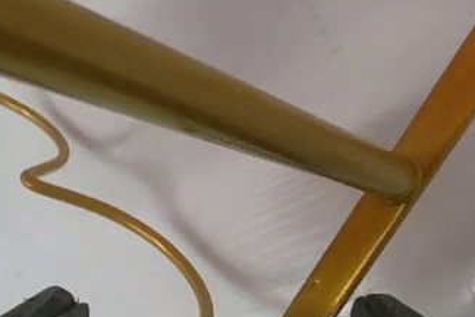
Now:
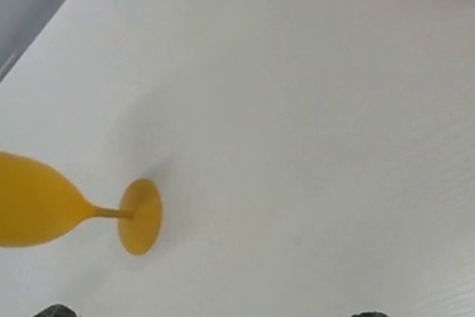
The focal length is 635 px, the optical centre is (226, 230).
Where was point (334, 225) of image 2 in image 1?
out of view
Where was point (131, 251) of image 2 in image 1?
out of view
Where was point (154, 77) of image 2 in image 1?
out of view
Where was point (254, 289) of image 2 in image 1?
out of view
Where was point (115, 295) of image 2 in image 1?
out of view
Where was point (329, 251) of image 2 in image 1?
out of view
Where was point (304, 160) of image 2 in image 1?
out of view
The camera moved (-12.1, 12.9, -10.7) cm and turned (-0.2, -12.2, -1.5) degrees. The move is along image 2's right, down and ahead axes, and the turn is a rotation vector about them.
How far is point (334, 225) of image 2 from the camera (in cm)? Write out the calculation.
In image 1: out of view, so can't triangulate
Estimated depth ~ 43.6 cm
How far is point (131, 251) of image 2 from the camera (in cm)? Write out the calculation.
In image 1: out of view, so can't triangulate
Estimated depth ~ 62.7 cm
